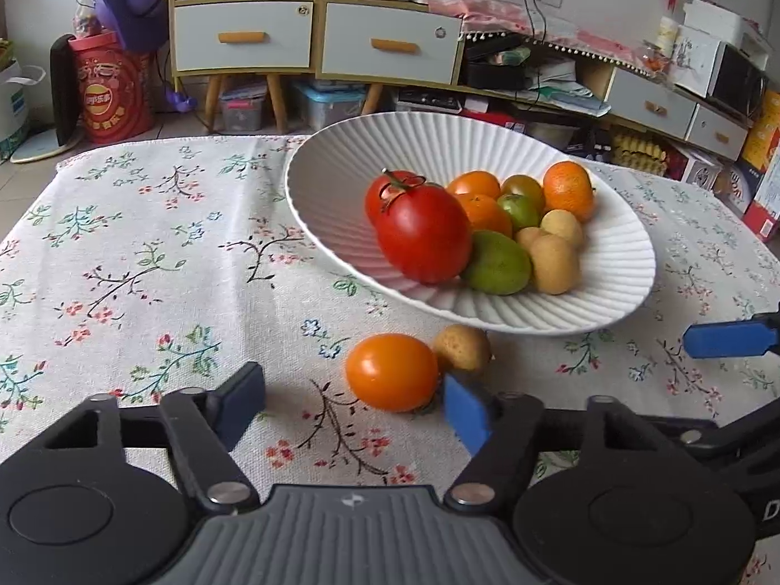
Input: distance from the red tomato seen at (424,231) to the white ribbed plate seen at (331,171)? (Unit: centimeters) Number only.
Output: 9.5
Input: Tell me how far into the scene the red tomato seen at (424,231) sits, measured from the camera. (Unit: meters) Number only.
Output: 0.152
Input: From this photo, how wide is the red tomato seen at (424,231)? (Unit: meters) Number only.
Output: 0.038
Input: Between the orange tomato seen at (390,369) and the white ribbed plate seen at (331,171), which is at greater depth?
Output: white ribbed plate
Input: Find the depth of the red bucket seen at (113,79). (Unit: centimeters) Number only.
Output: 92.8
